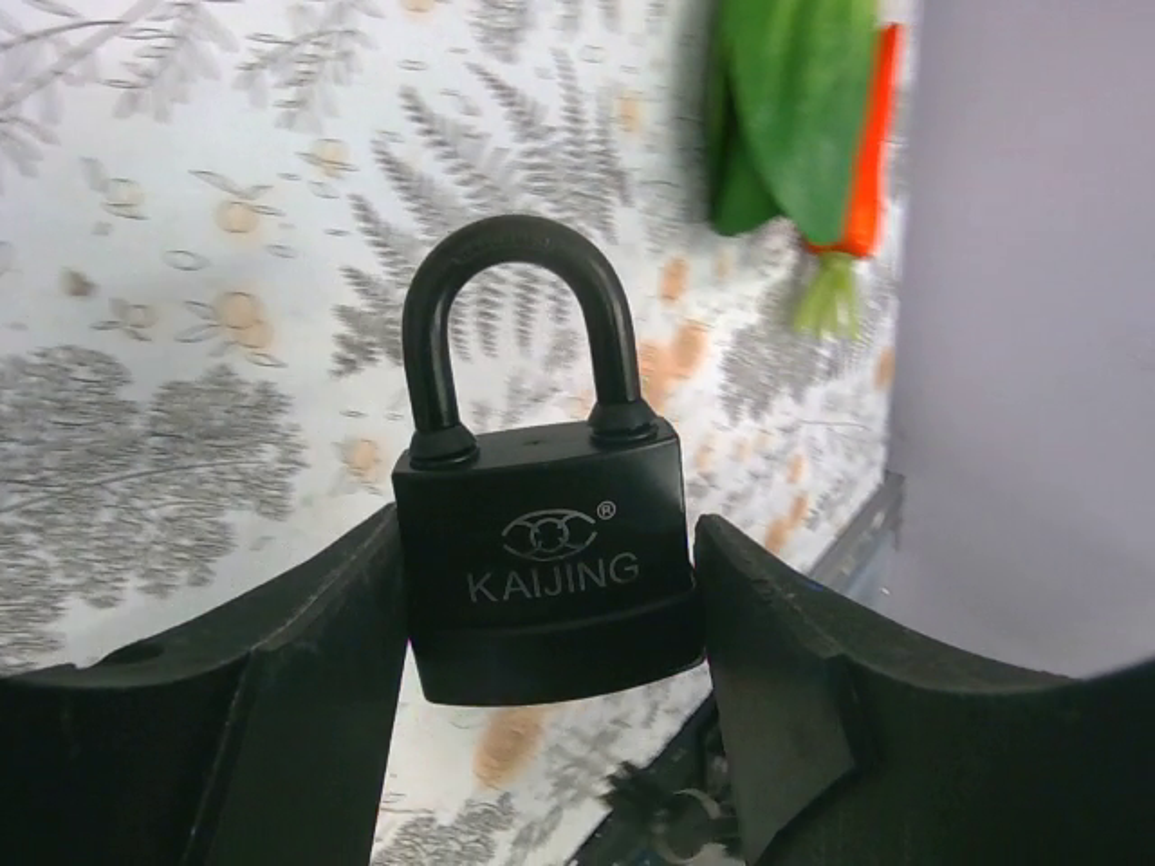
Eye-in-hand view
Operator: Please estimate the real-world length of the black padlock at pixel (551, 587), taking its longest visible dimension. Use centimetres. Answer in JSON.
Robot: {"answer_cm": 8.7}
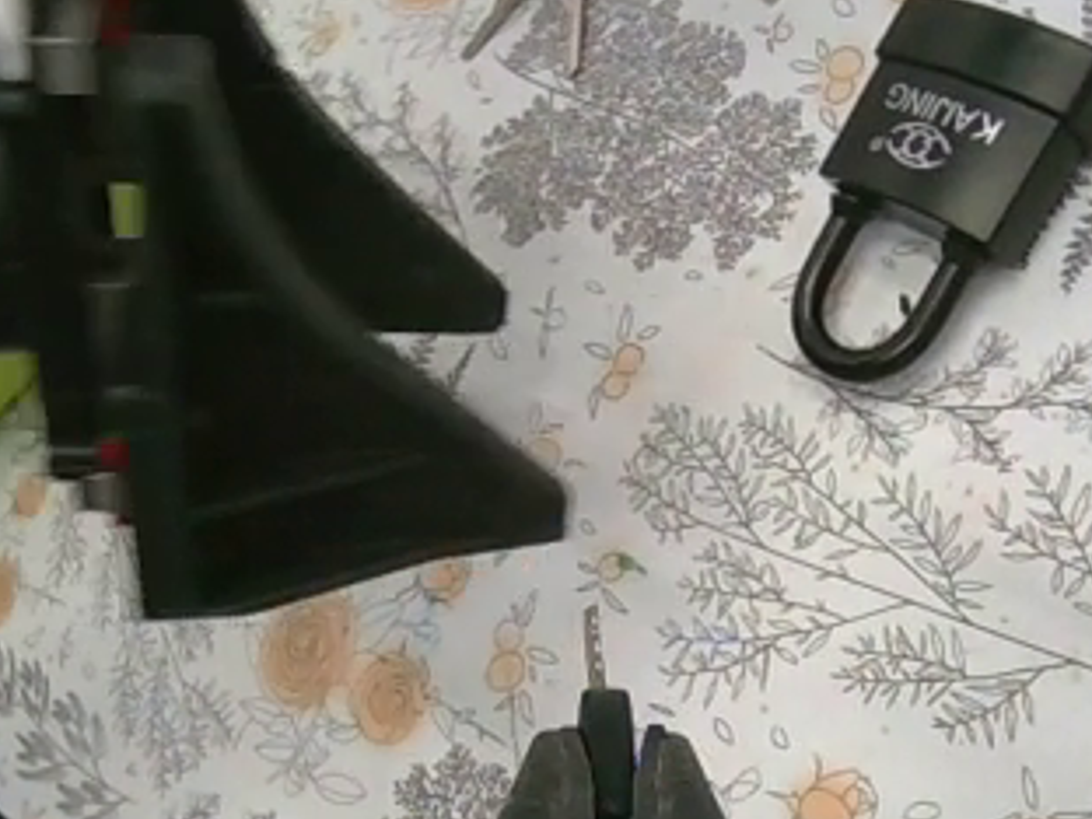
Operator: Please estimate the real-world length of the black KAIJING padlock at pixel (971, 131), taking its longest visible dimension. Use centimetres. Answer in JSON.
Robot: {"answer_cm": 8.6}
